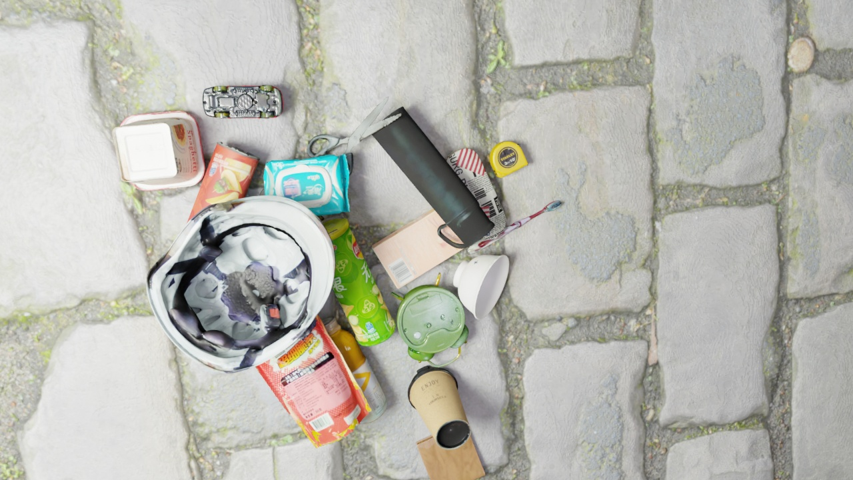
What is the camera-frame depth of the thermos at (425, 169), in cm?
99.1
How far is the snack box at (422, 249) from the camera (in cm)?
104.5
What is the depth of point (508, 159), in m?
1.03
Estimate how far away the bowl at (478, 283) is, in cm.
104.6
